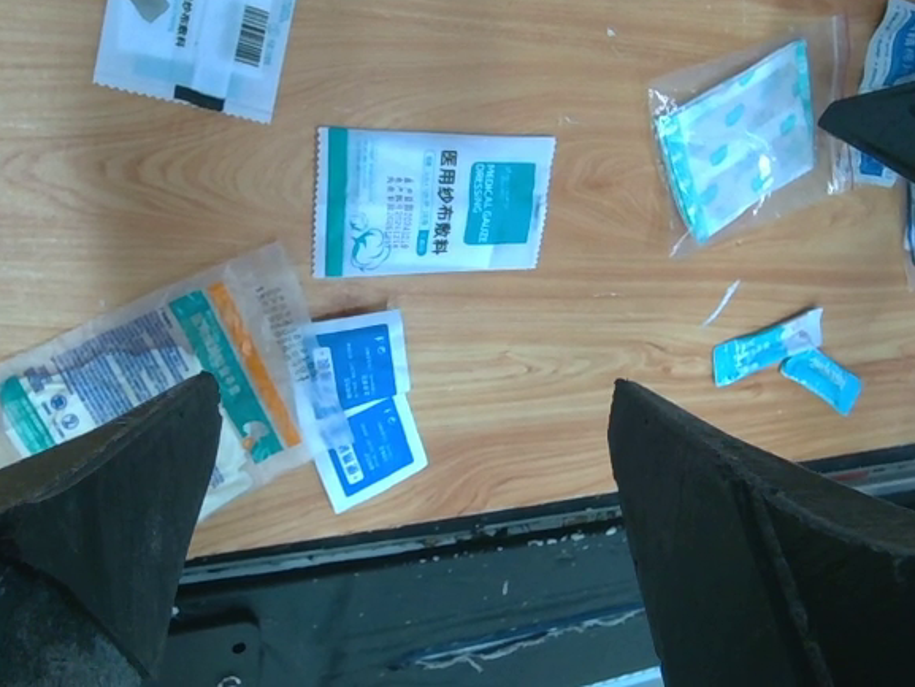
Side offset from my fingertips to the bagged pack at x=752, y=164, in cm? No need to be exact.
16 cm right.
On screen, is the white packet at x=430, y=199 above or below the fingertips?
Above.
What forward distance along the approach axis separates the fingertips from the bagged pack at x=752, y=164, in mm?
172 mm.
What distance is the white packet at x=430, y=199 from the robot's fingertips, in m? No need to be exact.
0.15 m.
